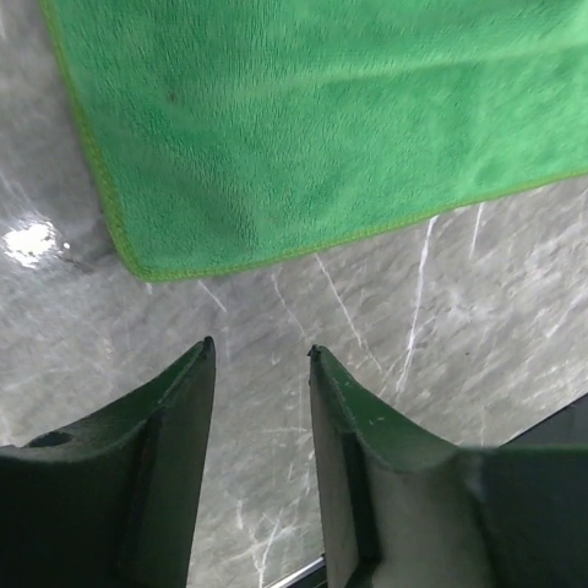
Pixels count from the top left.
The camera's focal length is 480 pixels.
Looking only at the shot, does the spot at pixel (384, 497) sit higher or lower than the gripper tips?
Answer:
lower
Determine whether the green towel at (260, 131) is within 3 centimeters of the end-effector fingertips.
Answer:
no
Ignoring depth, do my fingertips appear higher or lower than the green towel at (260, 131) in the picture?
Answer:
lower
